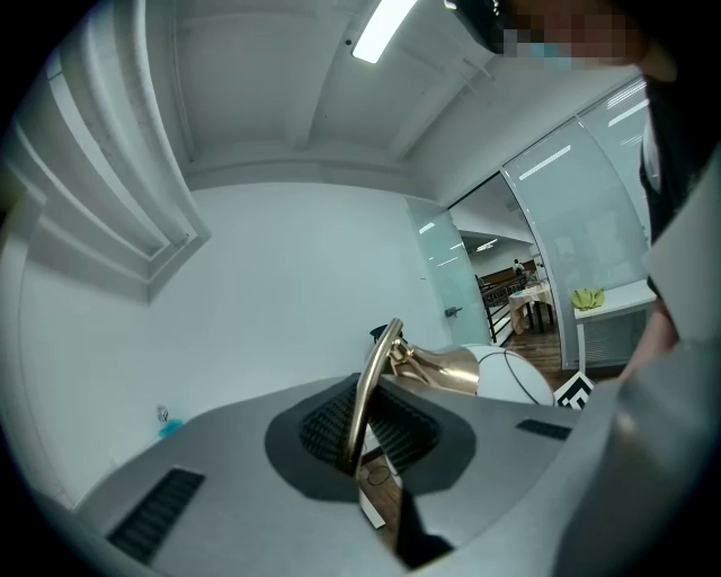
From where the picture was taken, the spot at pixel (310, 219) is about 1.31 meters away.
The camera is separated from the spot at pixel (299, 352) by 1.05 meters.
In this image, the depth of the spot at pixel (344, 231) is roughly 1.41 meters.
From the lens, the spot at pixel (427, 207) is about 2.02 meters away.
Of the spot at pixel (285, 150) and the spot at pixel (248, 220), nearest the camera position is the spot at pixel (248, 220).
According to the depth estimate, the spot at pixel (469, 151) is 1.59 meters from the camera.
